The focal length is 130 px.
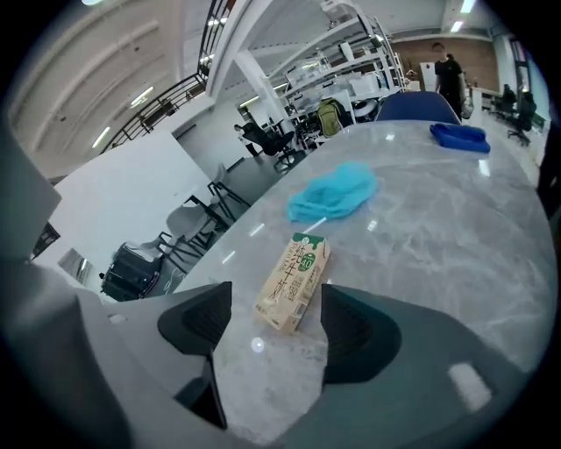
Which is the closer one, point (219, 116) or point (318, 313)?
point (318, 313)

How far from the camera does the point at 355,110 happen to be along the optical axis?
1.243 metres

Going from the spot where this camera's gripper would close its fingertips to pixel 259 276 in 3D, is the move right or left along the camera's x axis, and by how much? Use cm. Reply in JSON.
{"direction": "left", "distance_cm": 2.6}

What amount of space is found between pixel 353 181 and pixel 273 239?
0.172 meters

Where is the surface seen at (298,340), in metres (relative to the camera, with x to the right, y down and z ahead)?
(0.021, 0.130, 0.115)

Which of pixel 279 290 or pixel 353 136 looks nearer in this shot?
pixel 279 290

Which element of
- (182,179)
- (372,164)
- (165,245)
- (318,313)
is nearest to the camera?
(318,313)

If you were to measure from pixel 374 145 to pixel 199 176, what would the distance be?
310.3 cm

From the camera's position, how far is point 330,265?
0.518ft

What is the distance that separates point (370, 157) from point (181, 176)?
314.6 centimetres

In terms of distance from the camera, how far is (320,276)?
0.490 ft

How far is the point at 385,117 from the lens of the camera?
1.294 ft

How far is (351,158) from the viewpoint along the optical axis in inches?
11.68

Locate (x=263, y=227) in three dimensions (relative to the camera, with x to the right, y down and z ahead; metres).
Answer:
(-0.035, 0.015, 0.291)

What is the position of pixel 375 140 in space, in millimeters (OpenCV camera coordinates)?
(275, -230, 297)

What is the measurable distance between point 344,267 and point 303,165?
357mm

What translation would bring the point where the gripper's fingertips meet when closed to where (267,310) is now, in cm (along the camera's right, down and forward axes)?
(-0.6, 4.6, 2.5)

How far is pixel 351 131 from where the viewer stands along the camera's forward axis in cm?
40.8

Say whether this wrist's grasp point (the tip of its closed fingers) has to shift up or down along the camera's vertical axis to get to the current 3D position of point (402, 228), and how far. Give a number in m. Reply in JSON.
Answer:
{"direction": "up", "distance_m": 0.044}

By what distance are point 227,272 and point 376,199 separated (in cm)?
30.3

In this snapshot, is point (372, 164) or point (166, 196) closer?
point (372, 164)

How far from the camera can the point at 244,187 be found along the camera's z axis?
2.708 meters

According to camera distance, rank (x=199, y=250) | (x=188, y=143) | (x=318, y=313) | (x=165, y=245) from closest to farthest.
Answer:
(x=318, y=313) < (x=165, y=245) < (x=199, y=250) < (x=188, y=143)

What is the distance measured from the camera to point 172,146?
2028mm

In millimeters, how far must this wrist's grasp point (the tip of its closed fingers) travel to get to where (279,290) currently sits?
43

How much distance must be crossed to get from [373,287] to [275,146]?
2337 millimetres

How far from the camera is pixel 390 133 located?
11.09 inches
